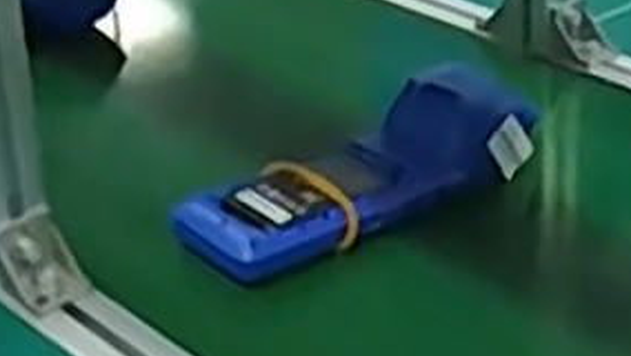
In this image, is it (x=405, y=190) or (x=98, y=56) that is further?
(x=98, y=56)

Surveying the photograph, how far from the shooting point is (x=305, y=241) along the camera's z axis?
81.1 cm

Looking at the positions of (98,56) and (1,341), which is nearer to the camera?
(1,341)

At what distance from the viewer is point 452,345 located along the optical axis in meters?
1.170

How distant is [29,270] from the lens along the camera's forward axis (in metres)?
0.819

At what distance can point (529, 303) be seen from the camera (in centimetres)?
117.8

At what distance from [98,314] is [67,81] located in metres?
0.348

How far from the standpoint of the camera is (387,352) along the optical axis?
115.5cm

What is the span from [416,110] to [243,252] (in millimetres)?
170

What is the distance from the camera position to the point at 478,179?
898 millimetres

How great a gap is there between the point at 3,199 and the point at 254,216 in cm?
13.8

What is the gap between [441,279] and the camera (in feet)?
3.783

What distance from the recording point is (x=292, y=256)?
2.649 feet

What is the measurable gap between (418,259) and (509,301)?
89 mm

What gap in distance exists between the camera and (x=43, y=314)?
80.5cm

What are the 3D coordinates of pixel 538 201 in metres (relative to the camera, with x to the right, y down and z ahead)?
(0.179, 0.019, 1.149)

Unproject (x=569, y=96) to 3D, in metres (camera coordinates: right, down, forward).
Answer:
(0.195, -0.062, 1.091)

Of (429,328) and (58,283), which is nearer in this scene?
(58,283)

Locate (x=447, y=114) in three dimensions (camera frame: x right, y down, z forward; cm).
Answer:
(8.2, -3.9, 89.1)

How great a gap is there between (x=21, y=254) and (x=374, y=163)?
0.720 feet

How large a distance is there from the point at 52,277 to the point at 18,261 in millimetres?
20
